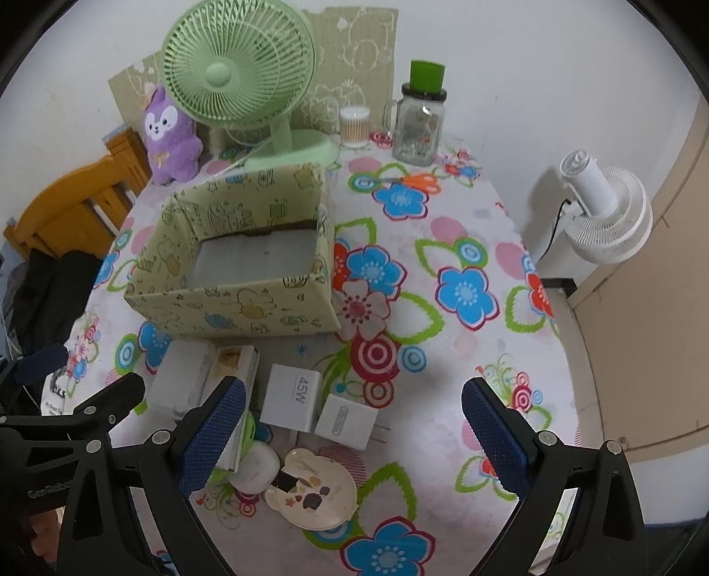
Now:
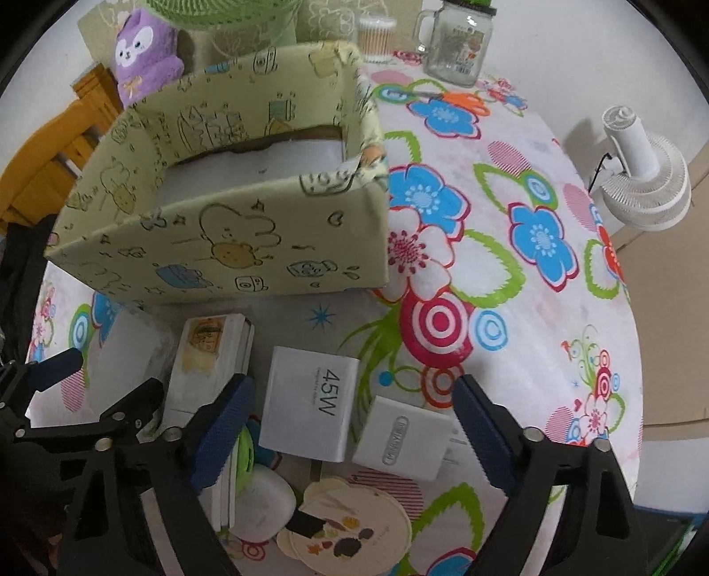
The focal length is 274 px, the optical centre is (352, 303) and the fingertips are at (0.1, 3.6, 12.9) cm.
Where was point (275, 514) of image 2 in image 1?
[265, 471]
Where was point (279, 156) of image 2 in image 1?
[277, 241]
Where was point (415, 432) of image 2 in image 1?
[352, 416]
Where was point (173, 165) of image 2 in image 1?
[202, 240]
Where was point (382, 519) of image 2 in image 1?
[335, 481]
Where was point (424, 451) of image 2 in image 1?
[358, 429]
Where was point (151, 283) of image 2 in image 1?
[198, 323]
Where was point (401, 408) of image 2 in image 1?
[344, 401]
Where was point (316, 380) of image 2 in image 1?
[295, 383]
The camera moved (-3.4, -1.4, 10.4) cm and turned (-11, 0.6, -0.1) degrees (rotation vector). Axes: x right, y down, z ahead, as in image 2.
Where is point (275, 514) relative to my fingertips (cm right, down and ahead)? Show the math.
In image 1: (265, 471)
Lens distortion: too large to triangulate
Depth by eye ≈ 11.7 cm
Right of the camera ≈ -4.4 cm
Down from the camera ≈ 12.0 cm
Offset = (right, down, depth) - fingertips = (-4.4, 12.0, 11.7) - (0.1, 3.6, 12.9) = (-4.5, 8.4, -1.2) cm
Is that point where the fingertips would close? no
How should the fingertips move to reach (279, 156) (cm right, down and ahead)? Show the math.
In image 1: (277, 241)
Lens distortion: too large to triangulate
Depth by eye ≈ 20.2 cm
Right of the camera ≈ -6.2 cm
Down from the camera ≈ -12.5 cm
Offset = (right, down, depth) - fingertips = (-6.2, -12.5, 20.2) - (0.1, 3.6, 12.9) = (-6.3, -16.1, 7.3) cm
Is that point where the fingertips would close? no
